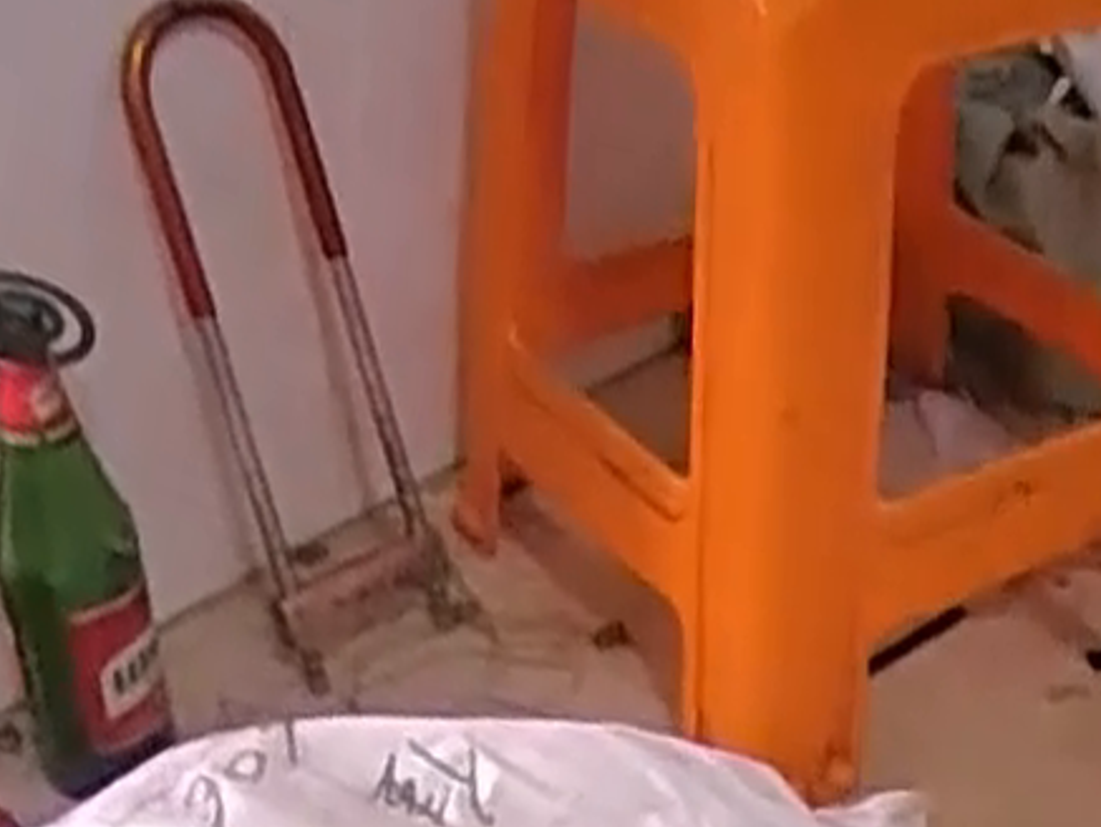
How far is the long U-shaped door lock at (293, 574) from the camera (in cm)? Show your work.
Endpoints: (160, 0), (368, 624)
Physical size ≈ 34.7 cm
Size in pixels = sqrt((368 - 160)^2 + (624 - 0)^2) = 658 px
Focal length ≈ 1970 px
Distance = focal length * physical size / size in pixels = 1970 * 34.7 / 658 = 103.9 cm
